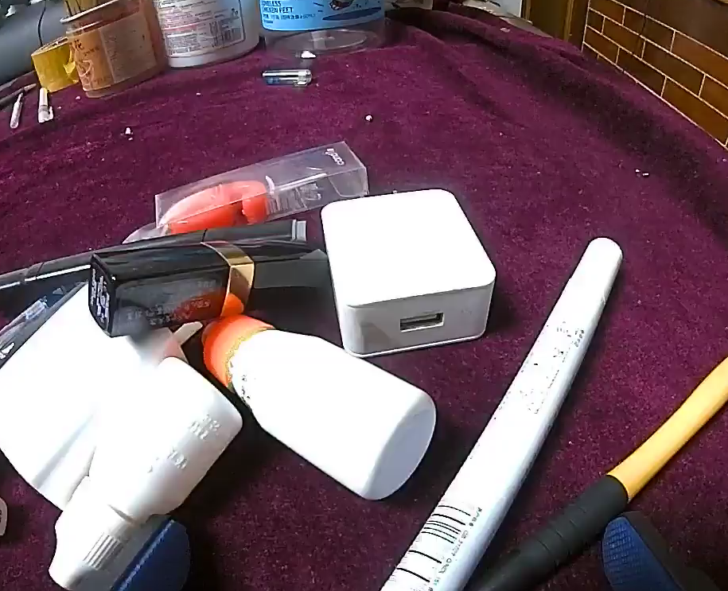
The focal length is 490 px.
**Question:** distance from camera to the spot at 65,274? Measure in cm. A rough figure will do.
**Answer:** 17 cm

**Question:** Give me the range from the camera to the spot at 161,336. Measure in cm. A rough figure will do.
**Answer:** 12 cm

**Question:** In this picture, how far from the camera is the spot at 619,176? Measure in cm. A rough figure will do.
**Answer:** 21 cm

**Question:** Tell me how far into the scene the spot at 580,498 sits, measured from the camera. Measure in cm. A rough figure will do.
**Answer:** 10 cm

**Question:** What distance is there between the spot at 268,384 and the spot at 161,336? Measure in cm. A rough figure will do.
**Answer:** 3 cm

